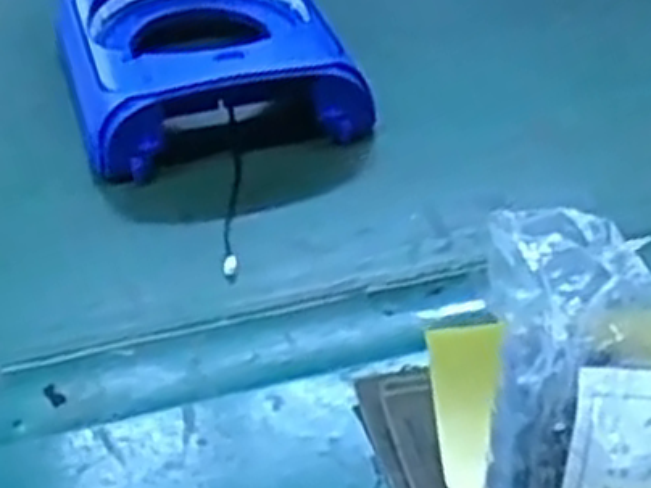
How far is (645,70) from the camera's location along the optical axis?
79.0cm

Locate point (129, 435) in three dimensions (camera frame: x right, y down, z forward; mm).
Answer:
(-88, 86, 508)

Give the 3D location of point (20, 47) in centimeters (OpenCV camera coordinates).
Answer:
(-24.1, -15.6, 90.2)

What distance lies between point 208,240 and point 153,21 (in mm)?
191

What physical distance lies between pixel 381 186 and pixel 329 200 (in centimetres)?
3.4

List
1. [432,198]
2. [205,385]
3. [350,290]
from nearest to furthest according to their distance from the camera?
[205,385], [350,290], [432,198]

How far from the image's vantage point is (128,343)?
1.825 feet

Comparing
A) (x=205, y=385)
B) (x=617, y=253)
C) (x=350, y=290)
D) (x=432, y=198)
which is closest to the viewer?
(x=617, y=253)

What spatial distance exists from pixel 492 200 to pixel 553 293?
25.3 centimetres

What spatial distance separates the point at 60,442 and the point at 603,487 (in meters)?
0.23

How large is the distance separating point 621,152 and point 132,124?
0.29 metres

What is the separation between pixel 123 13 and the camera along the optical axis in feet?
2.47

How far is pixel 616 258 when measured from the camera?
40.7 centimetres

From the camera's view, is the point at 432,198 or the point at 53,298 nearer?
the point at 53,298

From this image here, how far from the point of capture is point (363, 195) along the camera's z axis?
672 mm

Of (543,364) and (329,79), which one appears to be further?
(329,79)

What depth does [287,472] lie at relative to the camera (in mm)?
494

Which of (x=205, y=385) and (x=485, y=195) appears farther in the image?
(x=485, y=195)

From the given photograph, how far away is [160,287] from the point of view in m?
0.60

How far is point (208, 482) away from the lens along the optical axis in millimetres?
489

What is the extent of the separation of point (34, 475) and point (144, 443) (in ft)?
0.16

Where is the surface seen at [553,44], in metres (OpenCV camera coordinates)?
(0.155, -0.137, 0.815)

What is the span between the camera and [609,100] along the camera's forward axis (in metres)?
0.76
